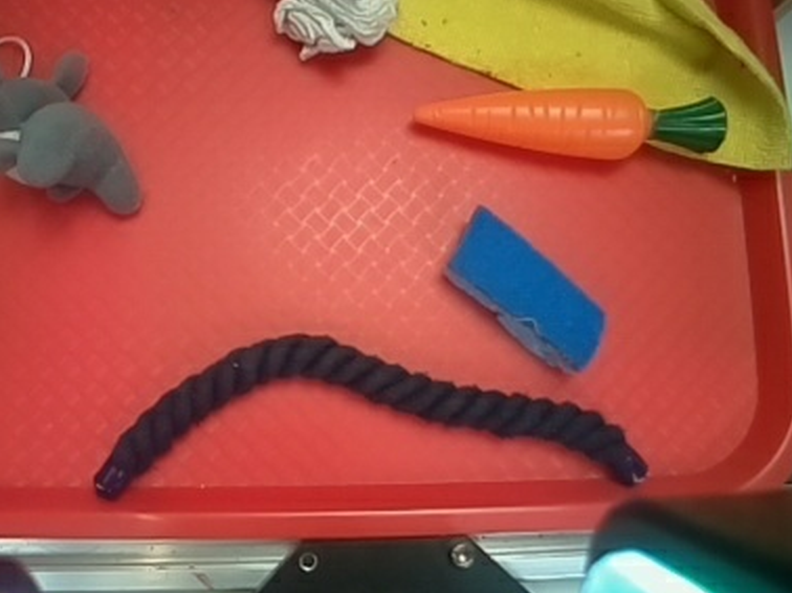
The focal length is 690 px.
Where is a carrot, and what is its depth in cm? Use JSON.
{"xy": [581, 124], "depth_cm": 28.3}
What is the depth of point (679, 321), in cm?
29.6
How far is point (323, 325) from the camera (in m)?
0.293
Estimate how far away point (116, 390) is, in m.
0.289
